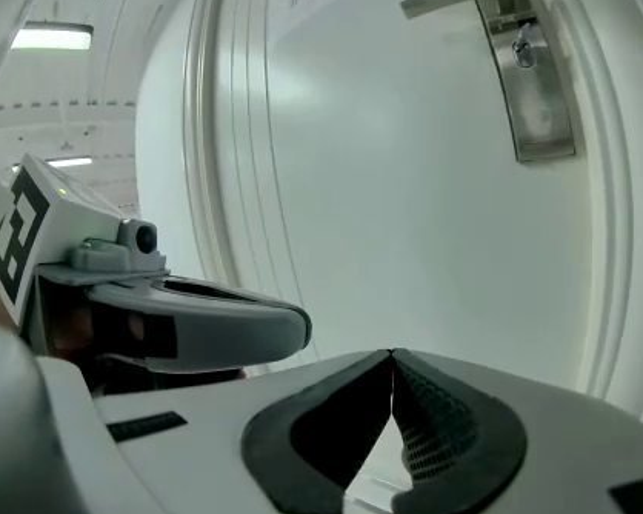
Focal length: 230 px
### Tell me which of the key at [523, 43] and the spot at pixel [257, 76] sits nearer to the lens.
the key at [523, 43]

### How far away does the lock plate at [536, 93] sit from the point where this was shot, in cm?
14.5 centimetres

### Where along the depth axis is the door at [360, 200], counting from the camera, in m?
0.358 metres

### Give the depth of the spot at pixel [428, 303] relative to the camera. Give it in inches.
12.5 inches

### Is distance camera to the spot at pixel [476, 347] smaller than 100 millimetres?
no

